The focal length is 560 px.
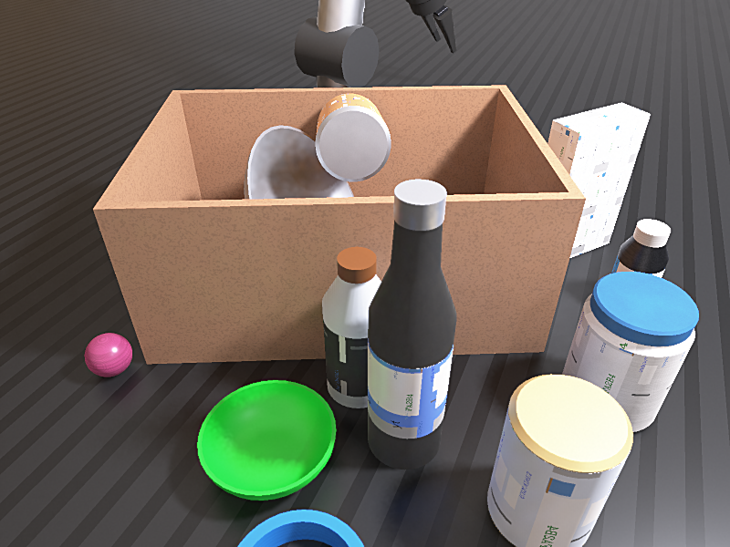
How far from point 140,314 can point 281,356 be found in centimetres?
13.1

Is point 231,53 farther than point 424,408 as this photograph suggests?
Yes

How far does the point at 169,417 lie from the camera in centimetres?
47.7

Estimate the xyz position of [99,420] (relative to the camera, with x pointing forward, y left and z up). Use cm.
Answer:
(47.4, 22.7, -12.6)

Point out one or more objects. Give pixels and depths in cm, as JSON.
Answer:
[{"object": "bottle", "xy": [349, 325], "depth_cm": 42.5}, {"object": "can", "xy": [557, 461], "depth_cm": 32.0}, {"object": "ball", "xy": [108, 355], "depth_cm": 49.0}, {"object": "box", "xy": [599, 164], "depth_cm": 58.7}]

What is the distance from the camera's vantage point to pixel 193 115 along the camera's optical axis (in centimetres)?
63.7

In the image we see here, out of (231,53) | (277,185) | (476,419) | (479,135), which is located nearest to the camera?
(476,419)

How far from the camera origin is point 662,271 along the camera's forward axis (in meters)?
0.54

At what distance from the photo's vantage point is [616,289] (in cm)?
43.2

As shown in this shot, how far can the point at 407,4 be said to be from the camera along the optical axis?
5.660 feet

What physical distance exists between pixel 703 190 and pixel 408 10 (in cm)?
115.0

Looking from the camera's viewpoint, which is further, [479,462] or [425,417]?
[479,462]

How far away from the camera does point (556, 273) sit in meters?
0.48

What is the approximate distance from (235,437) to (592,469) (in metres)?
0.27

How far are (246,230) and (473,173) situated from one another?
35.6cm

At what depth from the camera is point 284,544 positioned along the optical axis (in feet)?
1.28

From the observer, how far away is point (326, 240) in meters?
0.45

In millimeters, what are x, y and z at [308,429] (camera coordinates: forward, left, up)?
(458, 46, -129)
